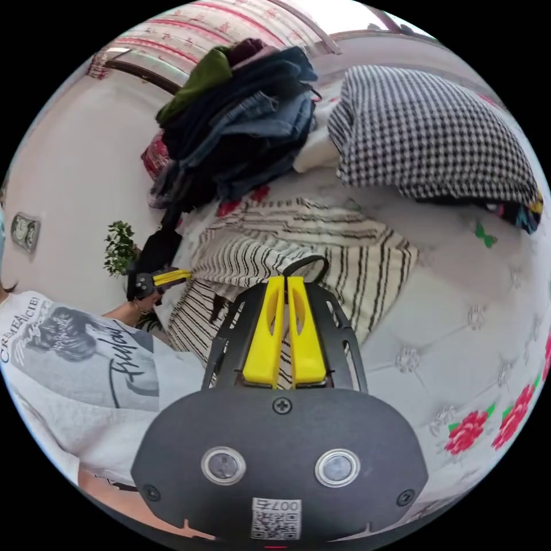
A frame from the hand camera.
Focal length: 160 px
[request] the spot at (399, 333) further than 30 cm from cam
Return JSON.
[reply] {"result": false}
[request] the spot at (382, 367) further than 6 cm from cam
Return JSON.
[reply] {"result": true}
[request] the spot at (270, 209) further than 65 cm from cam
Return JSON.
[reply] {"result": false}
[request] the spot at (371, 344) further than 30 cm from cam
Return JSON.
[reply] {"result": false}
[request] the spot at (202, 284) further than 20 cm from cam
Return JSON.
[reply] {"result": true}
[request] the spot at (251, 273) further than 66 cm from cam
Return JSON.
[reply] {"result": false}
[request] What is the depth value of the spot at (263, 177)? Answer in cm. Return JSON.
[reply] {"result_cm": 39.4}
